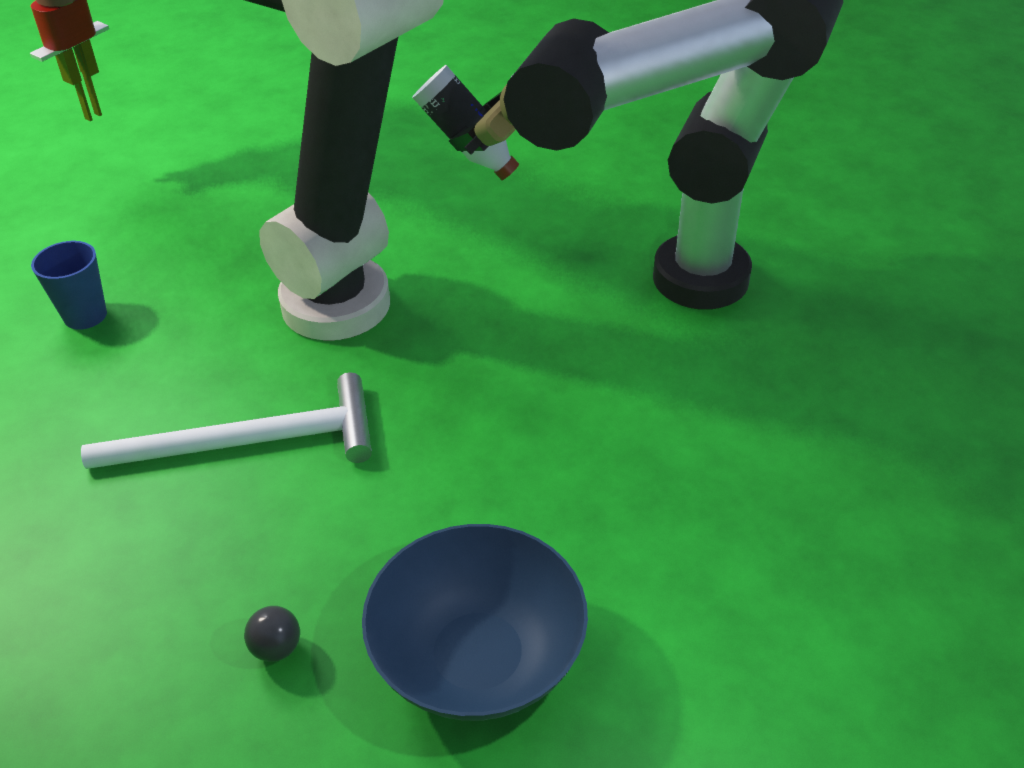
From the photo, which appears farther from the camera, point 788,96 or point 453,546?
point 788,96

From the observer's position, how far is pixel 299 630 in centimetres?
92.8

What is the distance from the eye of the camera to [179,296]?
1.30 meters

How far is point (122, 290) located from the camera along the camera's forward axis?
51.76 inches

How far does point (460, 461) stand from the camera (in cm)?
110.1

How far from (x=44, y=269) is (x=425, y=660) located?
0.68 metres

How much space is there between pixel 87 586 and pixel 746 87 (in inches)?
31.79

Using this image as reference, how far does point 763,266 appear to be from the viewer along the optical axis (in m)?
1.33

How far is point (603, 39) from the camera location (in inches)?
39.62

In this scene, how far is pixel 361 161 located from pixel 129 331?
388 mm

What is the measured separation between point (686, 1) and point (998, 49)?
0.52m

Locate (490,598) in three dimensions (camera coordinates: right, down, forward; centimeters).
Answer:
(-2.0, 19.5, 97.0)

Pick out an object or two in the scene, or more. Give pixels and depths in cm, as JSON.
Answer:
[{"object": "hammer", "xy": [248, 432], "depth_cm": 110.6}, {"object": "cup", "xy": [75, 289], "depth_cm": 121.5}]

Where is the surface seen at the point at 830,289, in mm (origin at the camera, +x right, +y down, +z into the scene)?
(386, -115, 1292)

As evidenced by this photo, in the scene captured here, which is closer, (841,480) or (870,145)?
(841,480)

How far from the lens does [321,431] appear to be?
1.12 m

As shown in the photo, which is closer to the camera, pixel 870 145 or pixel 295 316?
pixel 295 316

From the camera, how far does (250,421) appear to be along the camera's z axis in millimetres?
1113
